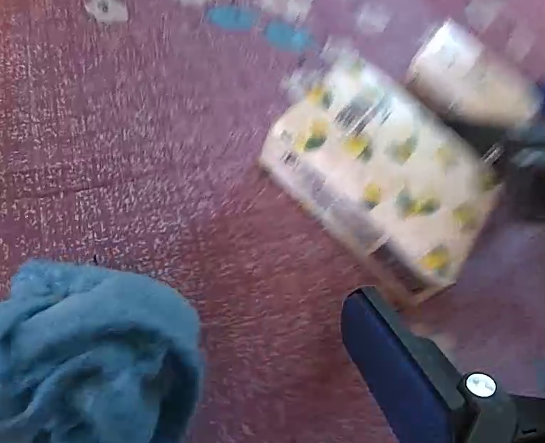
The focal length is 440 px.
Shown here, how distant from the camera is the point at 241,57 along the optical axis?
0.555ft

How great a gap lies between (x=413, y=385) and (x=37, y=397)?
0.072 metres

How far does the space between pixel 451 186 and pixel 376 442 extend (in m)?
0.080

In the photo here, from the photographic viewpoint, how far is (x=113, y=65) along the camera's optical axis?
0.490 feet

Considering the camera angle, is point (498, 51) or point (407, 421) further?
point (498, 51)

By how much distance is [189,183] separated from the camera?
0.136 metres

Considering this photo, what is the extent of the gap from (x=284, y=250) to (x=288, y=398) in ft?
0.146

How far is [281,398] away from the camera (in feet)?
0.376

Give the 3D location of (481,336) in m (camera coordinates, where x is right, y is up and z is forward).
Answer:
(0.076, -0.042, 0.141)

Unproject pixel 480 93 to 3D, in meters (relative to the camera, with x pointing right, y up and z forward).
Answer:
(0.091, 0.049, 0.167)

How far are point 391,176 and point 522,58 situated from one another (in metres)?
0.201

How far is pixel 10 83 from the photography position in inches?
5.20

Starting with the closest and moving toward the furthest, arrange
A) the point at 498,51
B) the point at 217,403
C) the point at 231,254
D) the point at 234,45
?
the point at 217,403
the point at 231,254
the point at 234,45
the point at 498,51

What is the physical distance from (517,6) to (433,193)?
0.277 meters

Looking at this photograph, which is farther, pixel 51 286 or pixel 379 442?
pixel 379 442

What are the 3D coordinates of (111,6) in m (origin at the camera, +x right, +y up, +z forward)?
(-0.067, 0.093, 0.164)

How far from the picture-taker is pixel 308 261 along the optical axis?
5.34 inches

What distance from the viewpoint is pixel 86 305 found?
7.6cm

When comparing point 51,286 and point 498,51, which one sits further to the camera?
point 498,51

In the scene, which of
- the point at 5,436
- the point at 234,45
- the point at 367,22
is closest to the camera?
the point at 5,436

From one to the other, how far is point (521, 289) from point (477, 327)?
0.104 ft

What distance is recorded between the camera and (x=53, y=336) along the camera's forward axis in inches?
2.80

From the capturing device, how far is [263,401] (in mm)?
113
